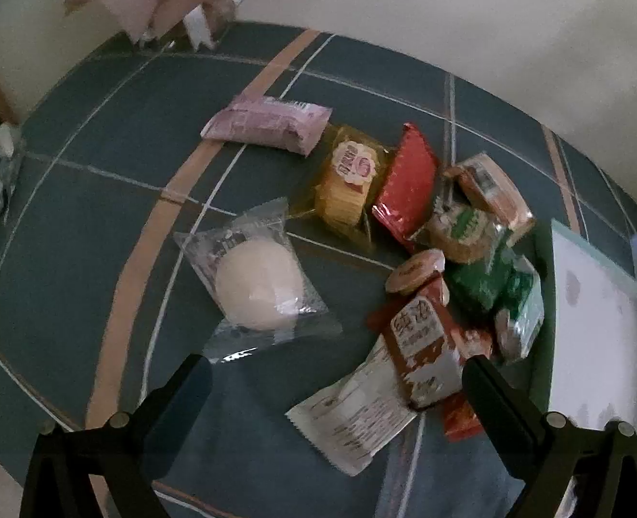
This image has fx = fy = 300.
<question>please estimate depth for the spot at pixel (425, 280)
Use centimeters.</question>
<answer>18.9 centimeters</answer>
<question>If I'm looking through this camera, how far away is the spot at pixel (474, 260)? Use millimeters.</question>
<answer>211 millimeters</answer>
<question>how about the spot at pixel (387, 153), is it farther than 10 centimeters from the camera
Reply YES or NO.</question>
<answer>YES</answer>
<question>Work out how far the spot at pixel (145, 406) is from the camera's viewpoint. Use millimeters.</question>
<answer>67 millimeters</answer>
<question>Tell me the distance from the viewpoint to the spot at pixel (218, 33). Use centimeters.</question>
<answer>34.3 centimeters</answer>
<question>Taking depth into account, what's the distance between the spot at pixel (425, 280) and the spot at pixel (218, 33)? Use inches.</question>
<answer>18.2 inches</answer>
